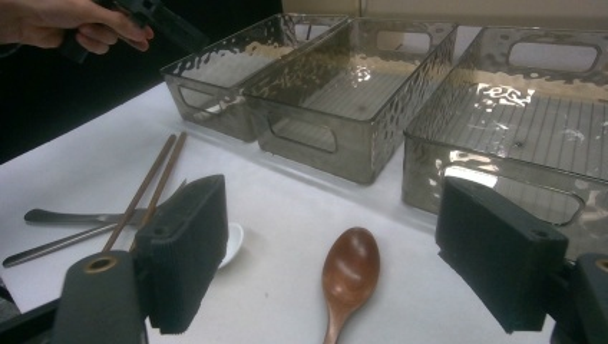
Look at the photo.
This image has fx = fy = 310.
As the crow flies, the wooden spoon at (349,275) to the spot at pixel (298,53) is 30.2 cm.
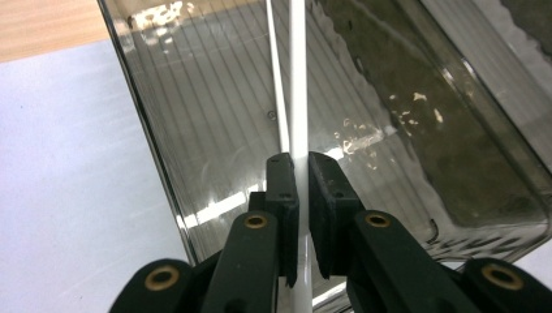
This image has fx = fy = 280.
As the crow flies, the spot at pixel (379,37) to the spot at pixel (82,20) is 23.7 cm.
